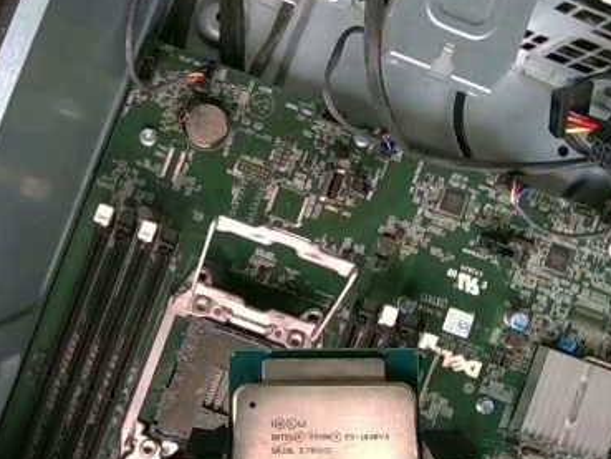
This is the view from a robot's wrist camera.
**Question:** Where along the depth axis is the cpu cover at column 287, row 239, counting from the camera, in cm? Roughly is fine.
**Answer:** That's 31cm.

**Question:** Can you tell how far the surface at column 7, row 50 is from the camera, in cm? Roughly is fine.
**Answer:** About 15cm from the camera.

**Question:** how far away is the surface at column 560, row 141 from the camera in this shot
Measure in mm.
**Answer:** The surface at column 560, row 141 sits about 335mm away.

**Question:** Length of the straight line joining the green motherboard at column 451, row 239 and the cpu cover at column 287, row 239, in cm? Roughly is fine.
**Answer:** 8cm or so.

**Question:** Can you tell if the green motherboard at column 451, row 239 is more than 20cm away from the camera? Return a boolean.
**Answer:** true

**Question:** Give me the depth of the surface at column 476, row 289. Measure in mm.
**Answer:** Approximately 319mm.

